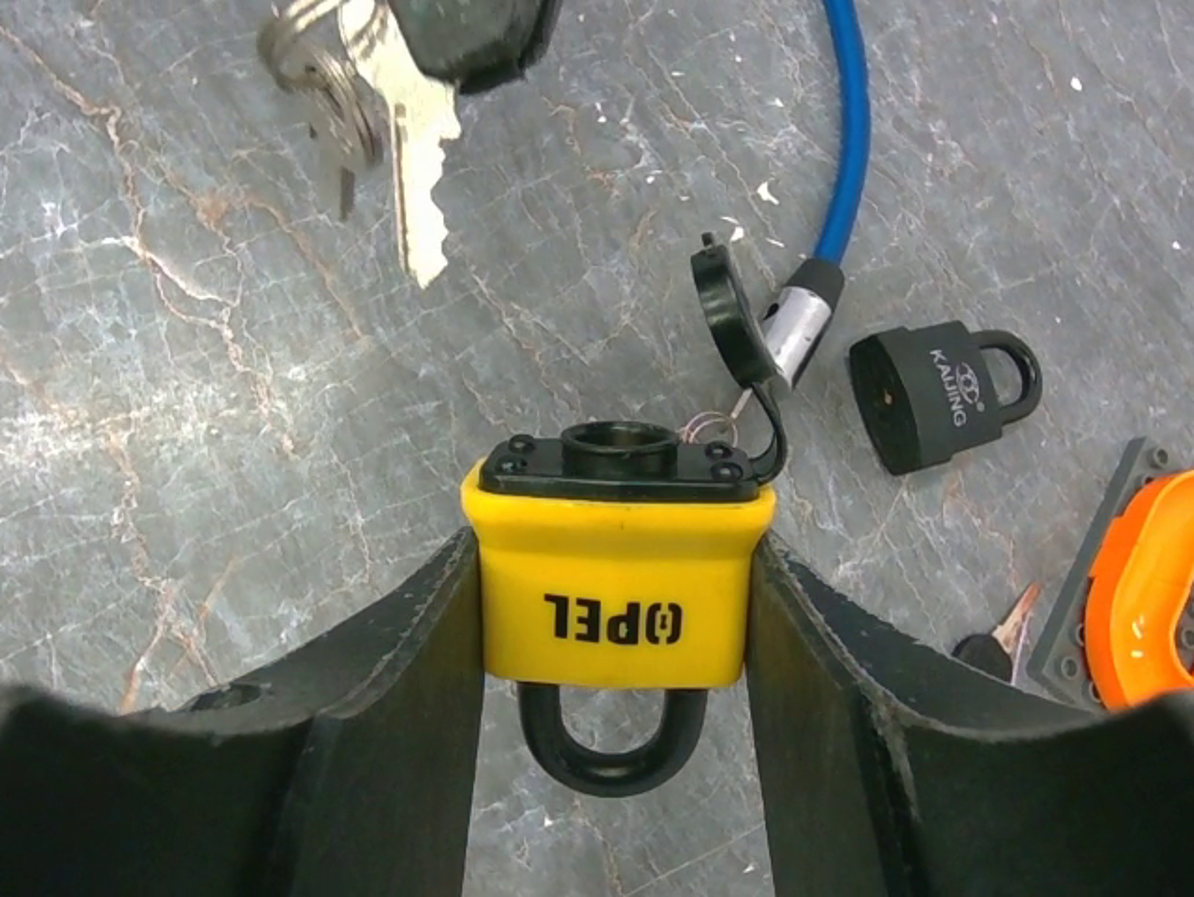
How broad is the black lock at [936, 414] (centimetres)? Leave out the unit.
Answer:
5.1
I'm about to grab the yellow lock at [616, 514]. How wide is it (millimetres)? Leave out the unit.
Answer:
42
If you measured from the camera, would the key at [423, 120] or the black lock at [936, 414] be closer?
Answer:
key
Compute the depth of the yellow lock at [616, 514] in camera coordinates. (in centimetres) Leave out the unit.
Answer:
12.1
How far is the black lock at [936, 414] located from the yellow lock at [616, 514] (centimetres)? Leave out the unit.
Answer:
22.9
